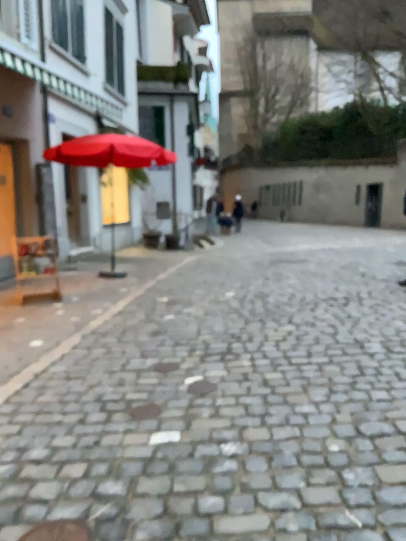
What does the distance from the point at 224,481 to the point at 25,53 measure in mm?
4496

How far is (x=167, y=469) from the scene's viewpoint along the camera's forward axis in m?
2.13

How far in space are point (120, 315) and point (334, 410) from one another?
2769 mm

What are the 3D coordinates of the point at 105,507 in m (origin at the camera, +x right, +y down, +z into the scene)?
(-0.40, 1.00, 1.89)

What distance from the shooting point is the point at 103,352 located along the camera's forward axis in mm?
3752

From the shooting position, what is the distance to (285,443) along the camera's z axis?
2.28m

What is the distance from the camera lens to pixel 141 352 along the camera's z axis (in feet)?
12.3

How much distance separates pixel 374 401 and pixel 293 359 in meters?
0.83

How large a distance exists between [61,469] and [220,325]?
7.95ft

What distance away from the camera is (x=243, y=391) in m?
2.95

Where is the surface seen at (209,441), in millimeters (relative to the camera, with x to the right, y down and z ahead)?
(37, 910, 2352)

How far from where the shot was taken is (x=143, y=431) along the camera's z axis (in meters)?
2.49

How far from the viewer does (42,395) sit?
9.83ft

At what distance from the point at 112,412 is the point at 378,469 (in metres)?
1.50

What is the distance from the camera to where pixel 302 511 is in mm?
1796

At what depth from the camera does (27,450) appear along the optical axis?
235 centimetres

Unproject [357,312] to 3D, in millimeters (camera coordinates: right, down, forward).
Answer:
(1549, 482, 4570)
